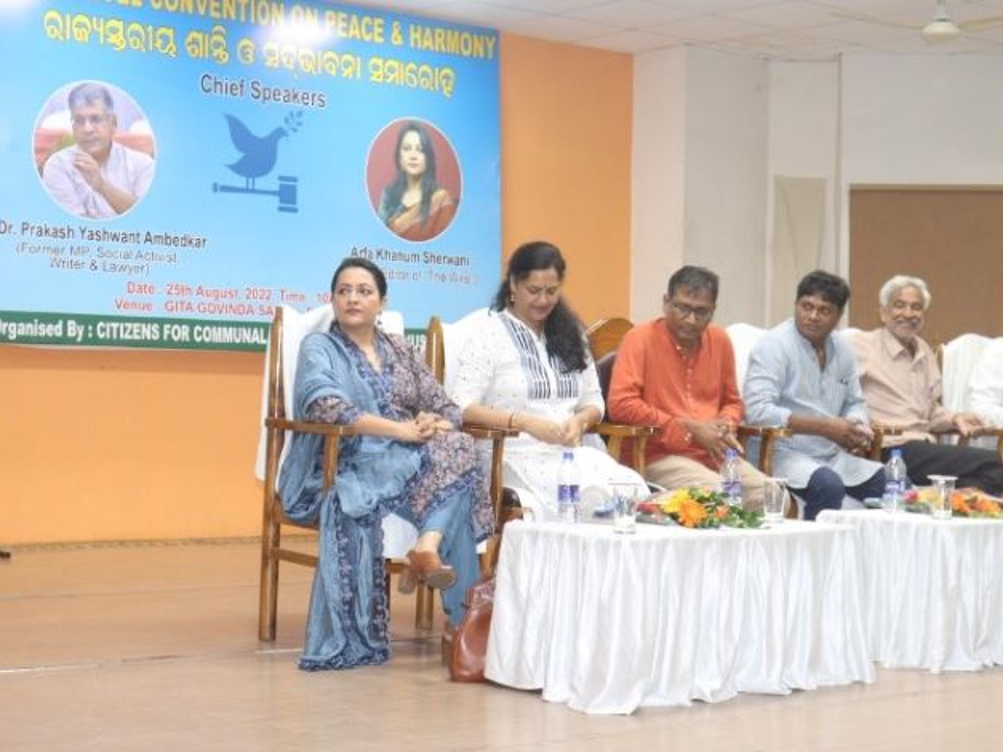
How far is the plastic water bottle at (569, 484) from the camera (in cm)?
392.8
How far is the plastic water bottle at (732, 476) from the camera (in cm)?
401.6
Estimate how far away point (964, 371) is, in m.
6.191
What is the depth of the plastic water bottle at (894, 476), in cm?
456.6
